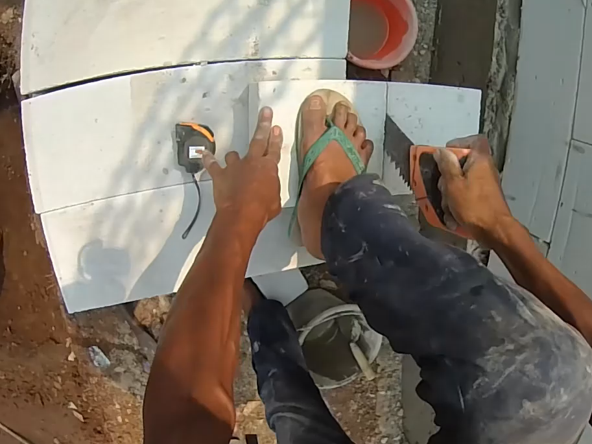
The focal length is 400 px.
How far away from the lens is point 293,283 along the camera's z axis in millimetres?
1141

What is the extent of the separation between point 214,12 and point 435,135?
0.443 metres

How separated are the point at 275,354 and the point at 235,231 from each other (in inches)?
22.45

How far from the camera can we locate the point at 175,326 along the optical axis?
0.309 m

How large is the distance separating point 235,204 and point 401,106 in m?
0.355

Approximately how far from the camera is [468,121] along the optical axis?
0.676 meters

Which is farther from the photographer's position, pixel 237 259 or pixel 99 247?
pixel 99 247

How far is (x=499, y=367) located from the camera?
0.196m

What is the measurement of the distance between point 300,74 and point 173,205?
310 mm

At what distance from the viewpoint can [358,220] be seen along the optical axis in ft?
1.425

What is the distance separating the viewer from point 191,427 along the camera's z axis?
253 millimetres

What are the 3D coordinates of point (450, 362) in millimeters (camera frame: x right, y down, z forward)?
(96, 90, 230)

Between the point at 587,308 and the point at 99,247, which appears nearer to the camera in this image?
the point at 587,308

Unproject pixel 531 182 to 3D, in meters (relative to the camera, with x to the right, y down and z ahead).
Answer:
(0.531, -0.102, 0.801)

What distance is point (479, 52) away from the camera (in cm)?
88.2

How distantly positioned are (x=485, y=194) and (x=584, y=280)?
485 mm

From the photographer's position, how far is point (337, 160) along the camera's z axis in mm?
575

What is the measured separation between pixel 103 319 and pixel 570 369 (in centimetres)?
122.6

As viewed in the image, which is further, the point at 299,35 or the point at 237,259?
the point at 299,35

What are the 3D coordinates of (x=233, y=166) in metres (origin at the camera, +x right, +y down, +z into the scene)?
(-0.083, -0.072, 0.517)

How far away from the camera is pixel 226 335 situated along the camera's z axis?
0.341 m
